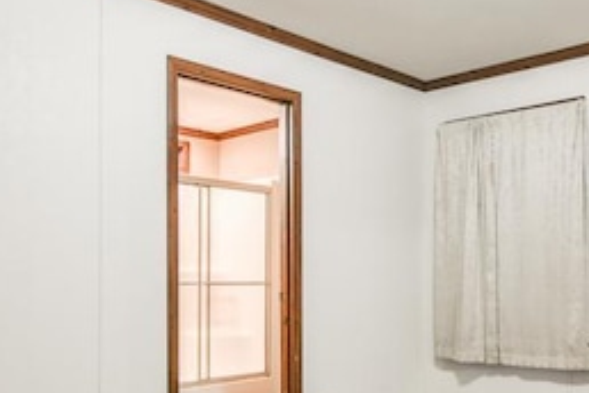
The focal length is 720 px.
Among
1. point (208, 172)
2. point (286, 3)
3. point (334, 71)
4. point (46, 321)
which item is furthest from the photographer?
point (208, 172)

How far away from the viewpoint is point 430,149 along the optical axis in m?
5.02

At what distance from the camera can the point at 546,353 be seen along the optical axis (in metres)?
4.11

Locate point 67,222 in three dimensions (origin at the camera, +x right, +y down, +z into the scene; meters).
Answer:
(-0.95, 0.12, 3.08)

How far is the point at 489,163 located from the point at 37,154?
276 cm

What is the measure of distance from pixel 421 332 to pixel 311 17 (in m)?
2.26

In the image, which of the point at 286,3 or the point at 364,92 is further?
the point at 364,92

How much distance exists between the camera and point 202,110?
6487mm

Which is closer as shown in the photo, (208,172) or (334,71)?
(334,71)

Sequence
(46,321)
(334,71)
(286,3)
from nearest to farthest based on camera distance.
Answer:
(46,321) → (286,3) → (334,71)

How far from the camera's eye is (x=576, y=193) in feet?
13.5

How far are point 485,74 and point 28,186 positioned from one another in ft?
9.80

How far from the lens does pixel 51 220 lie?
3032mm

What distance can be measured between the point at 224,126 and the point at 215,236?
143 centimetres

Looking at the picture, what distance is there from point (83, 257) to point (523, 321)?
8.55 ft

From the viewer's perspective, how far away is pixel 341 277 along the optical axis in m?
4.35

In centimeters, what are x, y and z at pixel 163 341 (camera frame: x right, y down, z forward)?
(-61, 69, 336)

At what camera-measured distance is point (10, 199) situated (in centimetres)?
292

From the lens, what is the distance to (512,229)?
4365mm

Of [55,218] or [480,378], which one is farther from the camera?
[480,378]

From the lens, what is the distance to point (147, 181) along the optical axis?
3386mm

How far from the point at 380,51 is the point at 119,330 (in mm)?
2336

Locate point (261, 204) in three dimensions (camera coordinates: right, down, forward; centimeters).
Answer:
(-28, 9, 642)
